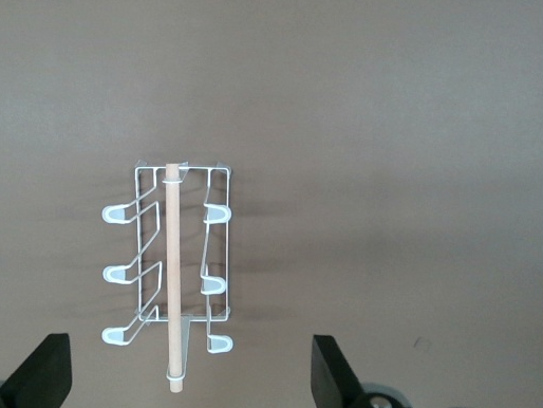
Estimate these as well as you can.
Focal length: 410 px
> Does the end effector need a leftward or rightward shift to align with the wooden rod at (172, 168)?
left
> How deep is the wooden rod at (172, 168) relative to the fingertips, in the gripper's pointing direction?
10.2 inches
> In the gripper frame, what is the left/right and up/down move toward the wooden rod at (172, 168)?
1.4 inches to the left; 3.0 inches up
